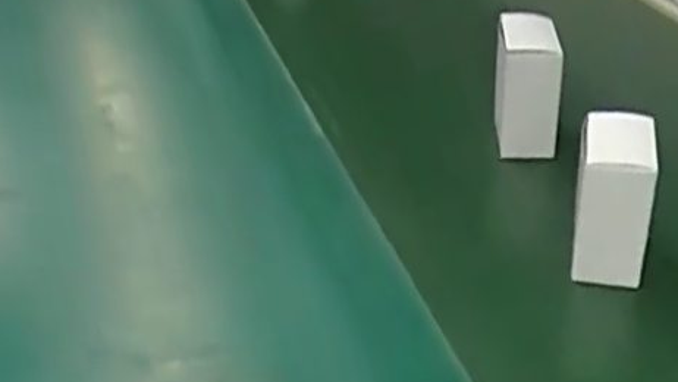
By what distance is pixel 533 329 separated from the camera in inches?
31.98

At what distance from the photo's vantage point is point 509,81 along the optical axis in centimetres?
67.3

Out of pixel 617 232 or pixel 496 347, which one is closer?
pixel 617 232

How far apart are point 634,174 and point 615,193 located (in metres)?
0.017

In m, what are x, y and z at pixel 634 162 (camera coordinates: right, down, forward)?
(0.172, -0.017, 0.527)

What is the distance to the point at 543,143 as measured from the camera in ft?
2.298

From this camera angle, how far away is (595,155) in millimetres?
533

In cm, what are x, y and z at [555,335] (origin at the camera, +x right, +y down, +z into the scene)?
(19.4, 12.9, 80.9)

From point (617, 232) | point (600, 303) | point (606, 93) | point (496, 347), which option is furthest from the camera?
point (496, 347)

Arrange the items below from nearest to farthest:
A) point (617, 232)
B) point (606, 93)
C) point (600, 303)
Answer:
point (617, 232)
point (606, 93)
point (600, 303)

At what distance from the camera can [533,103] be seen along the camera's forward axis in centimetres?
68.1

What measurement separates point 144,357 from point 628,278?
11.83 inches

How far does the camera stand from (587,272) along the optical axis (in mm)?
573

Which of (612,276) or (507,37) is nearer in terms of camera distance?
(612,276)

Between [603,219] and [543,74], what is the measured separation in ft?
0.525

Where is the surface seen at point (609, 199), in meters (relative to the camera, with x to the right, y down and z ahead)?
(0.161, 0.005, 0.538)

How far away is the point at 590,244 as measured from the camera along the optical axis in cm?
56.0

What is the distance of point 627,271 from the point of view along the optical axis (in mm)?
566

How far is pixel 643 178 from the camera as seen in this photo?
52.6 centimetres

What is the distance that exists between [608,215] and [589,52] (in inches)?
6.88

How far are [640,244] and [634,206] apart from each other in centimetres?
2.9

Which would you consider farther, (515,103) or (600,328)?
(600,328)

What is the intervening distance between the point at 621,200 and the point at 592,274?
59 millimetres
